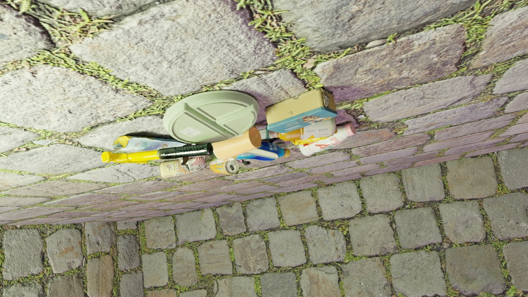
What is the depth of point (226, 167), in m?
1.367
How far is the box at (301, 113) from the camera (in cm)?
94.8
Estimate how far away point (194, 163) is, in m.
1.204
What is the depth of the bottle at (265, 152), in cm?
127.5
